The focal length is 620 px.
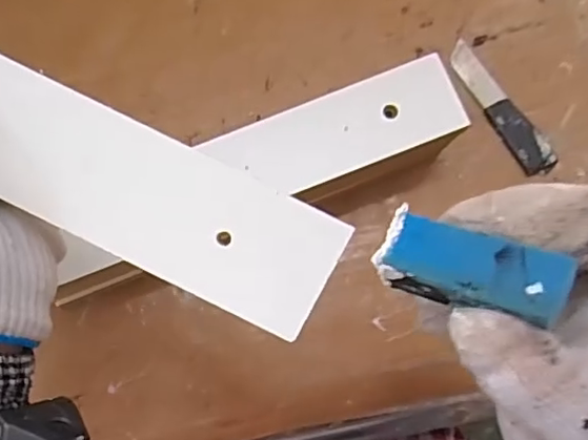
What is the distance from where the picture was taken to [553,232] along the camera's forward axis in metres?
0.22

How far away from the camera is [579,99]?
0.48m

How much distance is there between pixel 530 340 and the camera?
0.700 feet

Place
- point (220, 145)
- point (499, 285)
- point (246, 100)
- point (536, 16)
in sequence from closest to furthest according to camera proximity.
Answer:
point (499, 285)
point (220, 145)
point (246, 100)
point (536, 16)

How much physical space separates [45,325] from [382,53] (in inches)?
12.47

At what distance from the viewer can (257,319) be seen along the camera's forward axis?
0.785 ft

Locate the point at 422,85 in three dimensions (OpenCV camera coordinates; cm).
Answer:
(7.2, -7.5, 41.0)

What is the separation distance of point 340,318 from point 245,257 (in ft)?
0.57

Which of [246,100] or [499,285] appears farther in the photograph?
[246,100]

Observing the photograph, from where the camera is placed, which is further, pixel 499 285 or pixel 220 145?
pixel 220 145

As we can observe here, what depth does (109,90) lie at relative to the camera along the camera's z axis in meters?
0.43

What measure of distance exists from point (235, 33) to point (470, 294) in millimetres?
305

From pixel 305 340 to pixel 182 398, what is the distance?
0.09 m

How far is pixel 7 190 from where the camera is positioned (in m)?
0.23

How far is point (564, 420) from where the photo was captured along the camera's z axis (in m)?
0.22

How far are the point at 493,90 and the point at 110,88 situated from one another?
0.851 ft

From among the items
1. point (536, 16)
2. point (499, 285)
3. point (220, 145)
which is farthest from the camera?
point (536, 16)

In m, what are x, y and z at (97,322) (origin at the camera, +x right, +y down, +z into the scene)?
(-0.131, 0.068, 0.388)

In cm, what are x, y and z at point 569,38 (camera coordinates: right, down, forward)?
(18.1, -11.6, 49.2)

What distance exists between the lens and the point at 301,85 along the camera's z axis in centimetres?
45.8

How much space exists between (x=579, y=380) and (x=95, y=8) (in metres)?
0.39

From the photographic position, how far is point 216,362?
388mm
